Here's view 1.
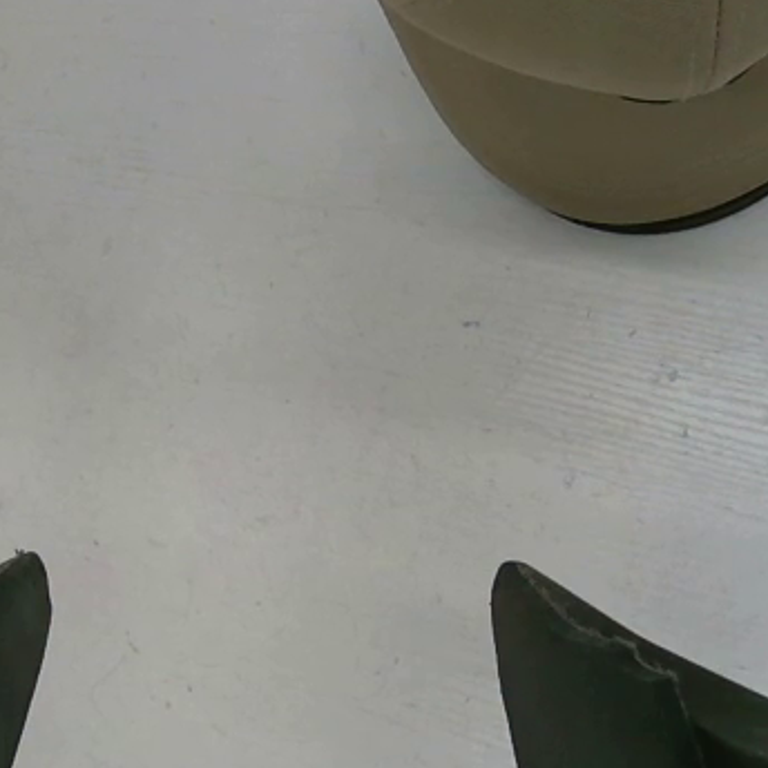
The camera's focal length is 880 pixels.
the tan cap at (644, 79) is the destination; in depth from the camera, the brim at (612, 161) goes closer
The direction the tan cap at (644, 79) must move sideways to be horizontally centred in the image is left.
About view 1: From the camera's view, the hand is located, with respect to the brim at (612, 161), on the left.
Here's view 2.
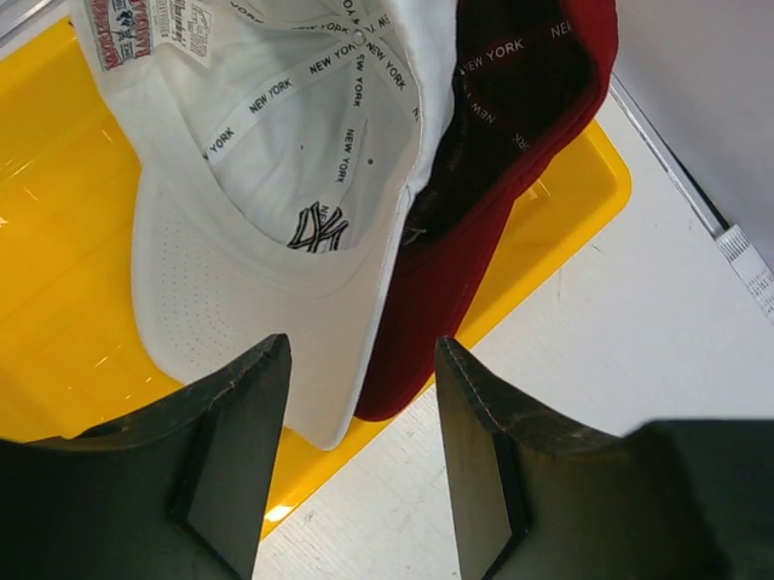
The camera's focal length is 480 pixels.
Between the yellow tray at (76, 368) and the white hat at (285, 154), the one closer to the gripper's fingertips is the white hat.
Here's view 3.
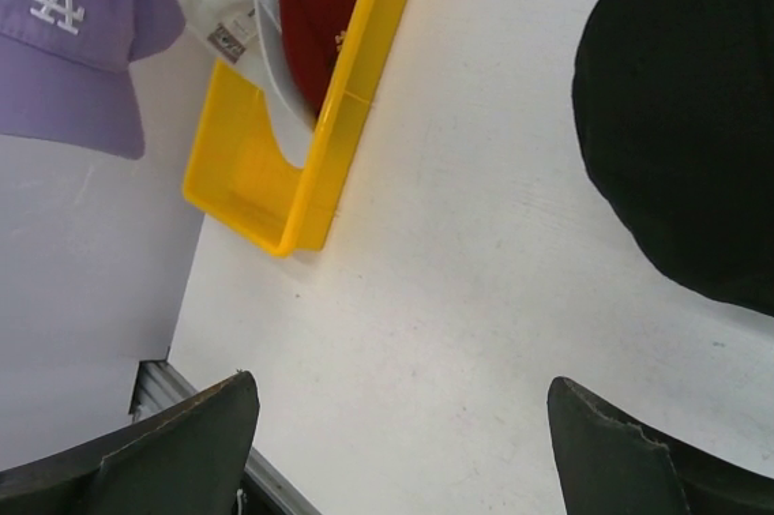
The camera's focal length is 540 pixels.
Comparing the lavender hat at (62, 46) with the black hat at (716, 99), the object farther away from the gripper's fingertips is the lavender hat.
